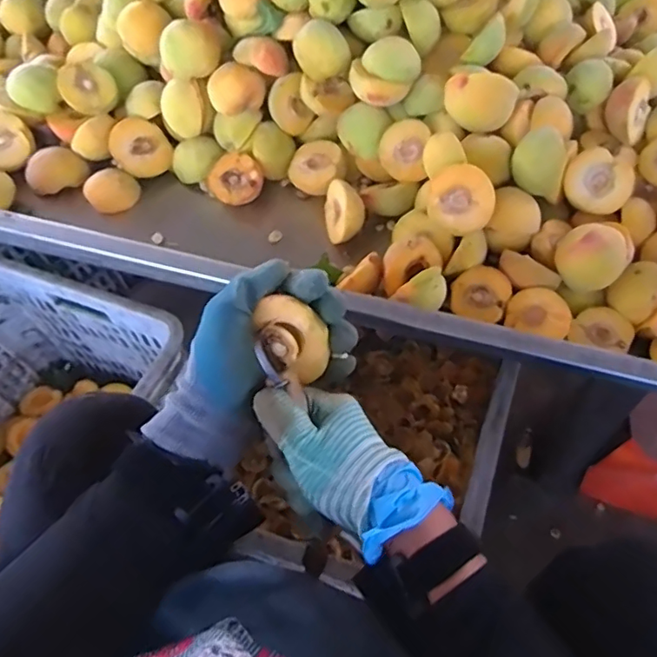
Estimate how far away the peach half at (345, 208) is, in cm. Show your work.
Edge pixels: (339, 178), (339, 244)
Actual size ≈ 6.8 cm
Size in the image = 244 - 178 = 66 px
Focal length ≈ 550 px
Distance = focal length · actual size / size in the image = 550 · 6.8 / 66 = 56.7 cm
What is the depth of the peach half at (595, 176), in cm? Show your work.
Edge pixels: (563, 180), (635, 180)
Actual size ≈ 7.1 cm
Size in the image = 635 - 563 = 72 px
Distance = focal length · actual size / size in the image = 550 · 7.1 / 72 = 54.2 cm
